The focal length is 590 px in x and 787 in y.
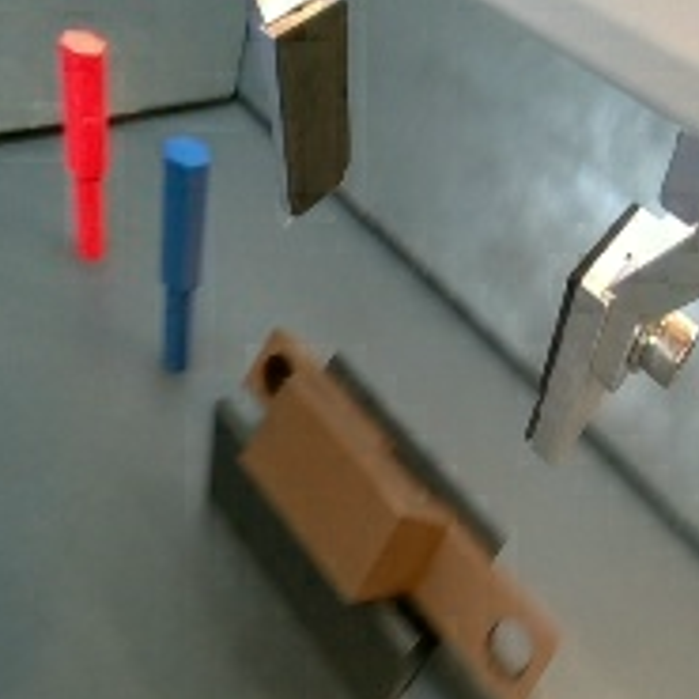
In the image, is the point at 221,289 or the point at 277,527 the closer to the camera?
the point at 277,527

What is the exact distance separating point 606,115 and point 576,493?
0.730 feet

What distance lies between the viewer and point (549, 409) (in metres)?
0.12

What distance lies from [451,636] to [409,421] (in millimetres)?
134

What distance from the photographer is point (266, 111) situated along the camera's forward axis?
0.56 m

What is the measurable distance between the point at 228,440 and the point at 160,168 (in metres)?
0.26

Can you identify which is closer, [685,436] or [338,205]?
[685,436]

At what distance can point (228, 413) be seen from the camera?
0.877 ft

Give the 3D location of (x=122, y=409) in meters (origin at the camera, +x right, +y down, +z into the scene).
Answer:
(-0.120, 0.024, 0.319)

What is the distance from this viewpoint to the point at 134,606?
10.03 inches

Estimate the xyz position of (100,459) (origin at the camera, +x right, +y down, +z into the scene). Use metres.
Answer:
(-0.123, 0.041, 0.297)

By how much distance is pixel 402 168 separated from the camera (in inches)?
19.47

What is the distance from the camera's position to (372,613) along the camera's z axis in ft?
0.74

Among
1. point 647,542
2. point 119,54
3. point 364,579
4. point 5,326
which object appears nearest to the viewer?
point 364,579

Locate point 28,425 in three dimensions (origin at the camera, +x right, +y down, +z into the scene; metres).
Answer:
(-0.158, 0.028, 0.299)

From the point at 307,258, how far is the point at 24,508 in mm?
237

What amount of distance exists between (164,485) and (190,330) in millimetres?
74

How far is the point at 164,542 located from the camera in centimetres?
27.8

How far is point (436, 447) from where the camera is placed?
0.36 meters

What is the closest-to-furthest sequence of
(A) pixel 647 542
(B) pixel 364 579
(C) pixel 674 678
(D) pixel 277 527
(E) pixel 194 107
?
1. (B) pixel 364 579
2. (D) pixel 277 527
3. (C) pixel 674 678
4. (A) pixel 647 542
5. (E) pixel 194 107

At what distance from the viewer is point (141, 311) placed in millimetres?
369

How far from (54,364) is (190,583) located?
0.13 meters

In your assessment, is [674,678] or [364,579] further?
[674,678]
